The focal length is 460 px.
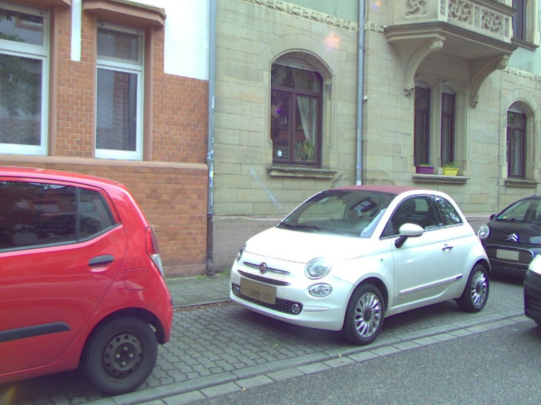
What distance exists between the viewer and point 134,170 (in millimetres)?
6468

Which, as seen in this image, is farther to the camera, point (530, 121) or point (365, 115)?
point (530, 121)

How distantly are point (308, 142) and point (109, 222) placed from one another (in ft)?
22.2

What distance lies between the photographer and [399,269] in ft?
16.5

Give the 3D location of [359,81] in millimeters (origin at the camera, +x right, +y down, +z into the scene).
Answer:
(1727, -2316, 9456)

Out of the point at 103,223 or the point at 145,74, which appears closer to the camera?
the point at 103,223

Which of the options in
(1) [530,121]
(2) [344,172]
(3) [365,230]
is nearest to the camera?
(3) [365,230]

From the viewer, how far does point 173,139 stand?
7.03 meters

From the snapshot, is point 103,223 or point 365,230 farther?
point 365,230

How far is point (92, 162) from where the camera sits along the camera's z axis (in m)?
6.09

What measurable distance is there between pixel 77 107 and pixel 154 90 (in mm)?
1219

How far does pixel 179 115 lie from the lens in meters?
7.08

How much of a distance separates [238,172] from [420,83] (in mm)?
5620

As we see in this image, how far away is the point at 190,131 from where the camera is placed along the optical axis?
7.20 metres

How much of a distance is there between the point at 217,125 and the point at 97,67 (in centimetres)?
207

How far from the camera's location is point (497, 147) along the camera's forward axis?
42.9ft

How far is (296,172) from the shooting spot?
8640 millimetres

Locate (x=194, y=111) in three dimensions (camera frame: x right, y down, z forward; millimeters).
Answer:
(-1227, -1395, 7234)

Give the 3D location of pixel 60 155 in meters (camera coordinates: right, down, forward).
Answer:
(-2.80, -0.60, 5.82)

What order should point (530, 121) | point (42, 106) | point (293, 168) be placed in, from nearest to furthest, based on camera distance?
point (42, 106), point (293, 168), point (530, 121)

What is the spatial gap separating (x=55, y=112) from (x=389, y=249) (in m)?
4.48

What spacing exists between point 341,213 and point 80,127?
3.82 metres

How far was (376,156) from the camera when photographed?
9741 millimetres
